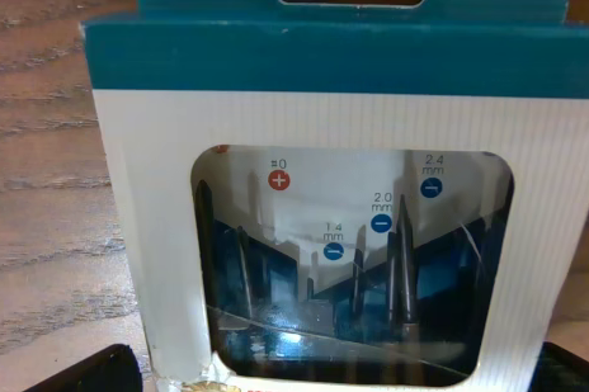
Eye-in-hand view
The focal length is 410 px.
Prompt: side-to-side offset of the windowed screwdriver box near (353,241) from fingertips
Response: Maybe 0.6 cm right.

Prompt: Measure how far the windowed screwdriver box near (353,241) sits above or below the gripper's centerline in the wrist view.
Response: Target offset 3.4 cm up.

